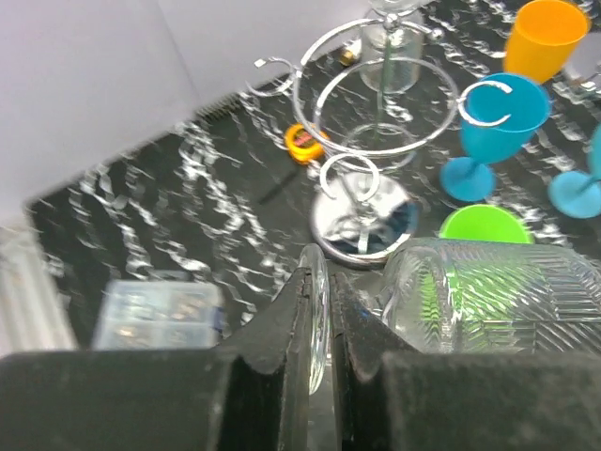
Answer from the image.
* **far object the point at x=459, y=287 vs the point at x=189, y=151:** point at x=189, y=151
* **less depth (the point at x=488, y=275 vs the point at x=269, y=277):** point at x=488, y=275
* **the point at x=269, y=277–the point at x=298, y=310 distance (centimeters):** 44.9
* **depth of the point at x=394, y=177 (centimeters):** 59.3
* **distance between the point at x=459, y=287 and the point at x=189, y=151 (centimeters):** 57.9
